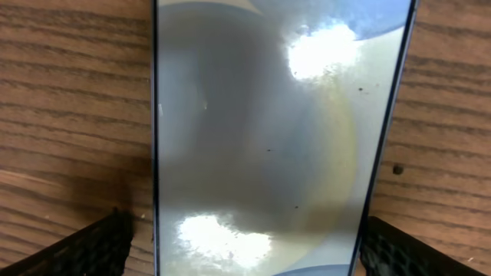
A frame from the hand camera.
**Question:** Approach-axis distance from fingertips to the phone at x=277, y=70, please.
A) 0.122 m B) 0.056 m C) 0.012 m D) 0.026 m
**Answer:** C

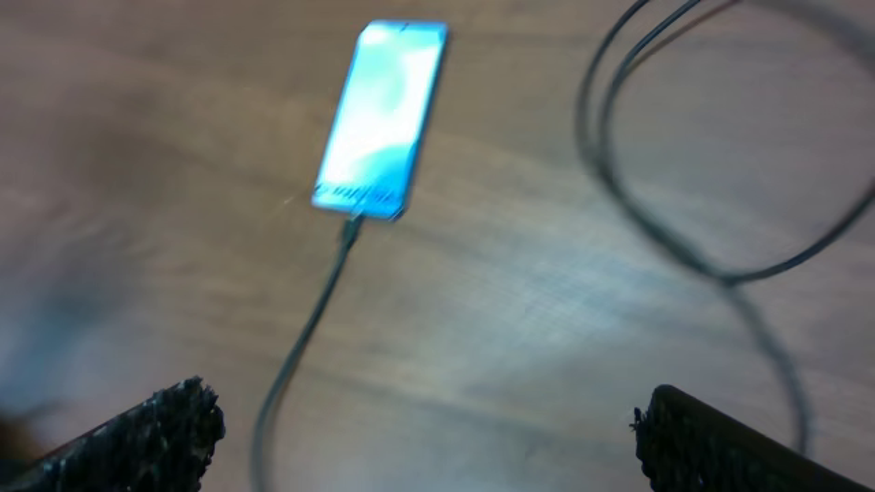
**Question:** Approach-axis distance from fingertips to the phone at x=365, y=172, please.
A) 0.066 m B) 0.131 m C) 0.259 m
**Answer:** C

